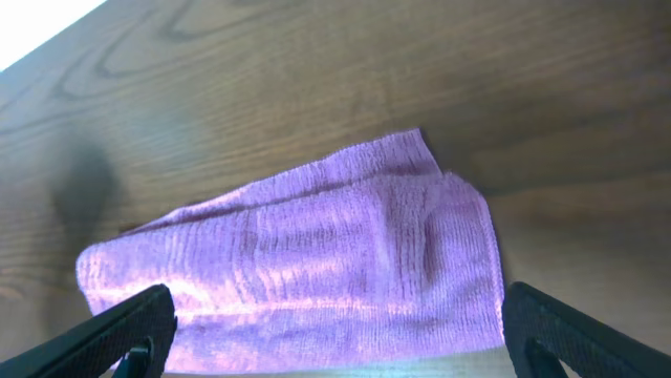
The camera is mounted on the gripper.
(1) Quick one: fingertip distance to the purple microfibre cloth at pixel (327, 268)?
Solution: approximately 100 mm
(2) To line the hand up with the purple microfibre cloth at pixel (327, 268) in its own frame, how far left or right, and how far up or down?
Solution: left: 3 mm / down: 51 mm
